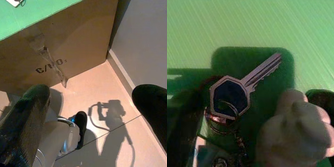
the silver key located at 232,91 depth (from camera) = 3.7 in.
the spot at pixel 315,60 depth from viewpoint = 4.4 in.
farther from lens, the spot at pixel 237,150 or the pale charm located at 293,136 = The spot at pixel 237,150.
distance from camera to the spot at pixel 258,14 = 4.6 in.
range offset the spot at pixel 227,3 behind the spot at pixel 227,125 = 0.9 in.
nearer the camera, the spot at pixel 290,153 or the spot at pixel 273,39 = The spot at pixel 290,153.
